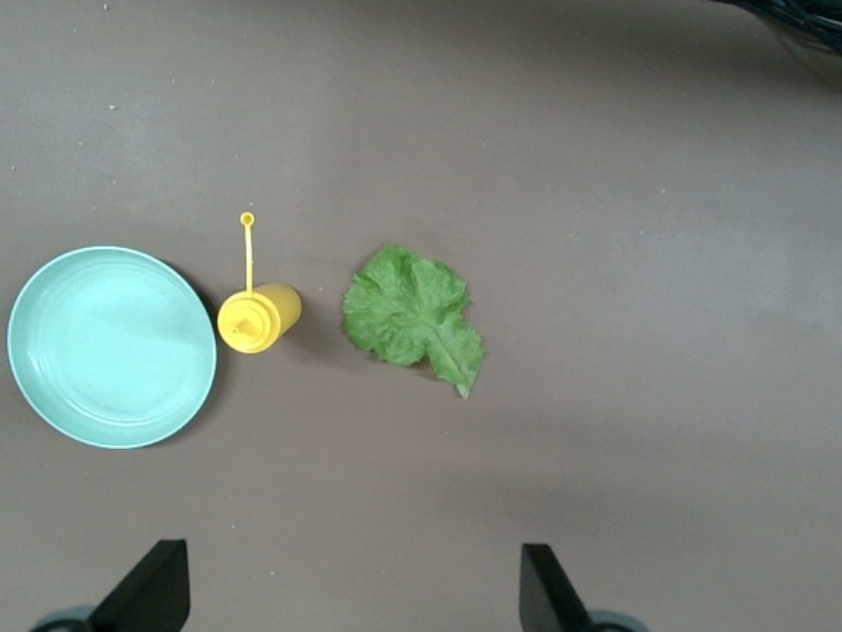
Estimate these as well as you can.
**Question:** How far to the left or right of where the gripper is pointing is the leaf at (404, 302)? Reply in plain English.
**Answer:** Estimate: 22 mm right.

**Question:** So how far away from us is the leaf at (404, 302) in this picture? Reply in plain English.
**Answer:** That's 544 mm.

**Question:** Camera frame question: should the TCP go up or down to point at the leaf at (404, 302)? Reply in plain English.
**Answer:** Up, in the image.

